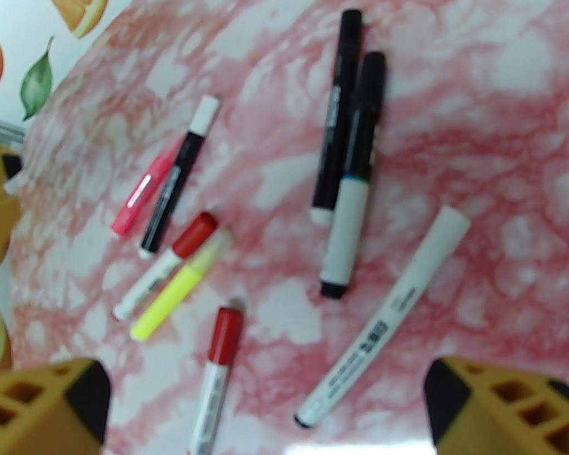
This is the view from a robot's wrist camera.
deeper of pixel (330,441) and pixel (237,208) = pixel (237,208)
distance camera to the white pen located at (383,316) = 17 cm
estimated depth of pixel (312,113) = 23 cm
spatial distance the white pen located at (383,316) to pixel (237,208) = 13 cm
